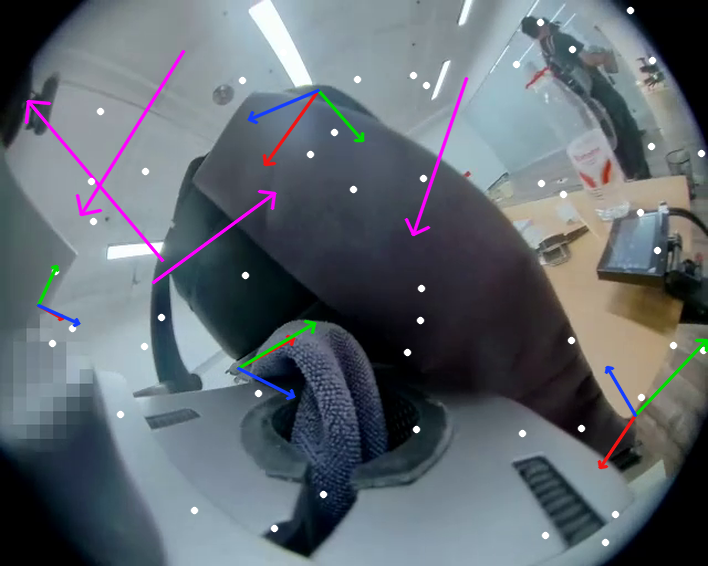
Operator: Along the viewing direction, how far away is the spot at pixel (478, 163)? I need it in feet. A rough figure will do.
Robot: 12
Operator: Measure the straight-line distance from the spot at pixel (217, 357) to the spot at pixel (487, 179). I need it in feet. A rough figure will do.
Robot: 26
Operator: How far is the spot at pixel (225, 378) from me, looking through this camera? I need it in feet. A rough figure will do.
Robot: 8
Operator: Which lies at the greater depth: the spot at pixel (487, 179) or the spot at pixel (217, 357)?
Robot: spot at pixel (487, 179)
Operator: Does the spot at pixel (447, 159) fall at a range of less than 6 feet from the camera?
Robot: no
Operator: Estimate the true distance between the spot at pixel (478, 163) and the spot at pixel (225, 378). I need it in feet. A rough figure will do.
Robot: 27
